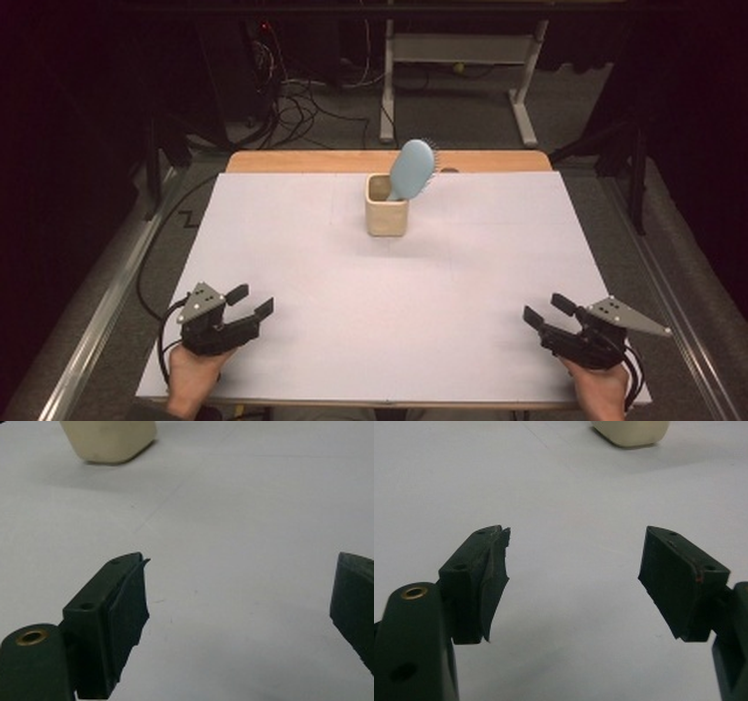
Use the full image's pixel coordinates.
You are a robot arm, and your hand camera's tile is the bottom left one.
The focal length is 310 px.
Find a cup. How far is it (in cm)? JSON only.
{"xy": [105, 424], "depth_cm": 30.5}
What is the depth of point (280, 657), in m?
0.142
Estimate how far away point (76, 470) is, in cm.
35.5
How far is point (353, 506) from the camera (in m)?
0.212
